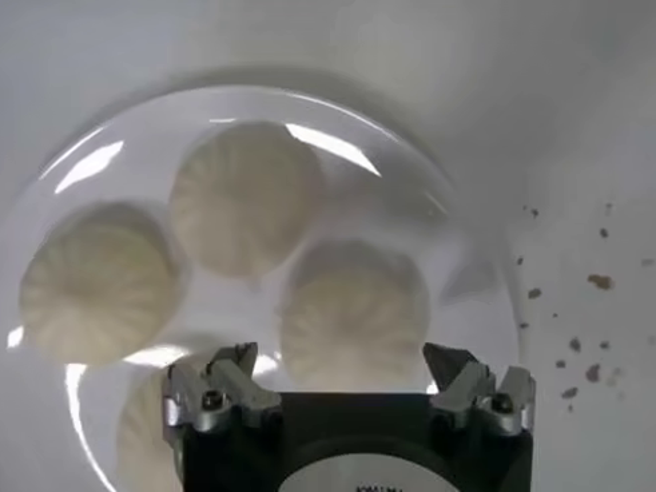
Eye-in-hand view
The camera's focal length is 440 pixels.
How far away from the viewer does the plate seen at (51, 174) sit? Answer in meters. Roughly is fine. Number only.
0.25
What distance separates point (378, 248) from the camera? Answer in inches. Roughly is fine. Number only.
10
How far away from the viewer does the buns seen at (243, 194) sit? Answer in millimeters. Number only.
229
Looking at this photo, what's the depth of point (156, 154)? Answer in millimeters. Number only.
256
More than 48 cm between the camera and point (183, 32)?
Nope.
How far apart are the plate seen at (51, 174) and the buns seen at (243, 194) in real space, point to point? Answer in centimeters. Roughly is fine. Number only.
12
